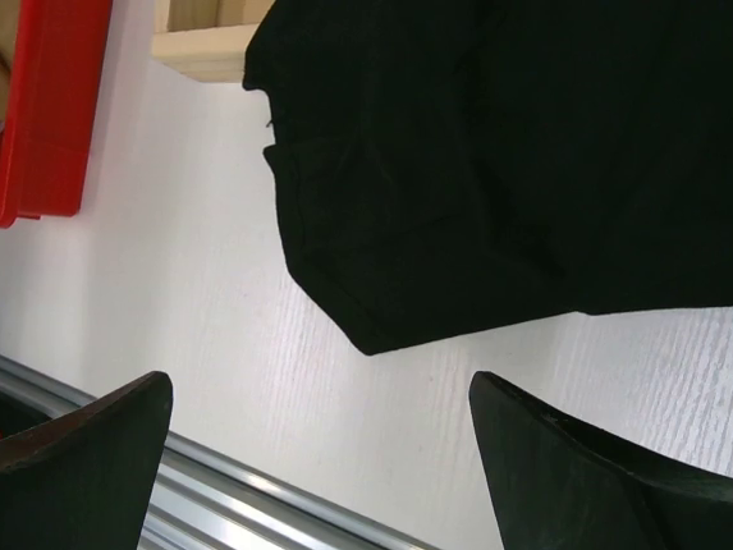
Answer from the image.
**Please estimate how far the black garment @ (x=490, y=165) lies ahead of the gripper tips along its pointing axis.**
About 13.6 cm.

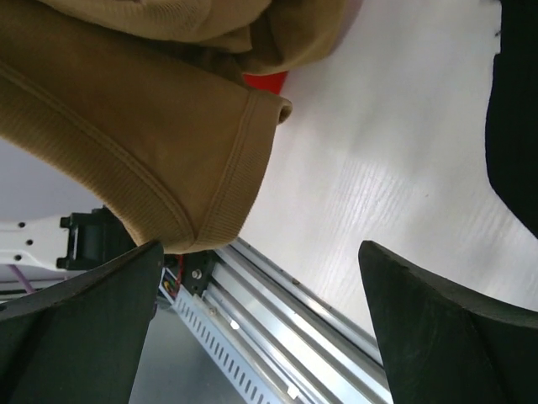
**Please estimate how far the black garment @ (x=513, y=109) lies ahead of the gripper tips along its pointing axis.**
About 11.0 cm.

